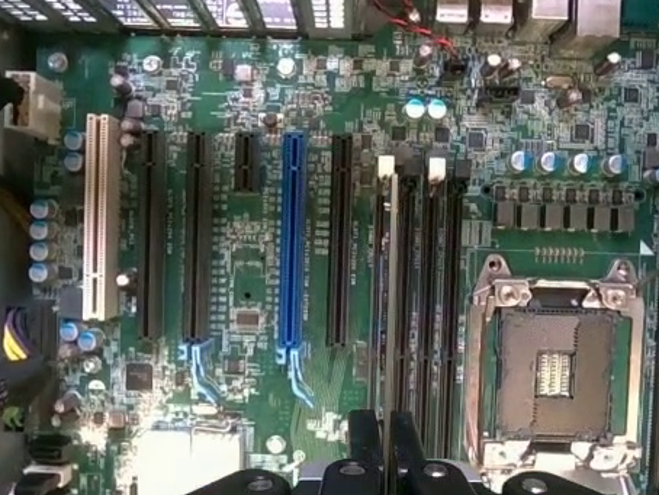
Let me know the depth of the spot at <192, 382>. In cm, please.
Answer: That's 25.2 cm.
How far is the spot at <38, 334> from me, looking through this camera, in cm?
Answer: I'd estimate 23.7 cm.
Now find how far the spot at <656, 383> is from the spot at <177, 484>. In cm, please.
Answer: The distance is about 21.5 cm.
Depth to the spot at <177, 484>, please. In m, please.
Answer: Looks like 0.250 m.
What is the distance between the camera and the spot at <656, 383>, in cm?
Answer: It's about 24.5 cm away.
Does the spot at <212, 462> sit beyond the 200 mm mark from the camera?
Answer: yes
